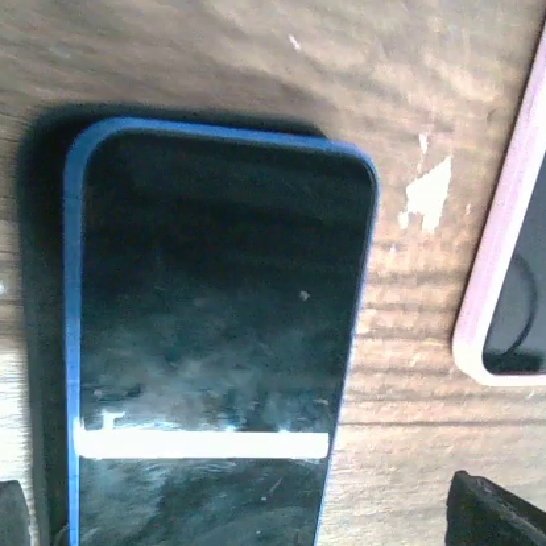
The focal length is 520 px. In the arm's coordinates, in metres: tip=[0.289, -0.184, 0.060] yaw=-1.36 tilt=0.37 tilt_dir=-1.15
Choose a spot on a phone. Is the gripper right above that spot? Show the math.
Phone: pixel (218, 240)
Spot straight below the gripper: (184, 416)
Offset right in the picture ≈ 0.010 m
Offset up in the picture ≈ 0.043 m
Picture right, in the arm's axes = (cos(yaw), sin(yaw)) = (cos(-1.36), sin(-1.36)) = (0.209, -0.978)
Picture up, in the arm's axes = (-sin(yaw), cos(yaw)) = (0.978, 0.209)
Move = offset right × picture right + offset up × picture up = 0.010 × (0.209, -0.978) + 0.043 × (0.978, 0.209) = (0.044, -0.001) m
Target = tip + move = (0.289, -0.184) + (0.044, -0.001) = (0.333, -0.185) m
Distance to move = √(0.044² + (-0.001)²) = 0.044 m
Lined up (within 0.02 m)? 0.044 ≥ 0.02, so no
